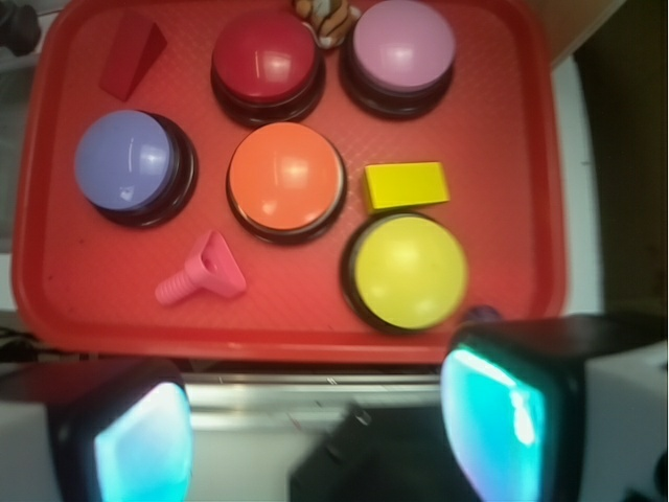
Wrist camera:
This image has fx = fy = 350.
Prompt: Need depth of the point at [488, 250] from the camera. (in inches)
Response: 9.9 in

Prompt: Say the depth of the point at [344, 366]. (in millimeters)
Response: 242 mm

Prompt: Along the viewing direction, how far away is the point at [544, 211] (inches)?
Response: 9.8 in

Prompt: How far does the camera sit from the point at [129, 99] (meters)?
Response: 0.266 m

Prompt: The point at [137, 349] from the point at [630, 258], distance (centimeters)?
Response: 38.0 cm

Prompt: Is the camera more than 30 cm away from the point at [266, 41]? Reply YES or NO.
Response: NO

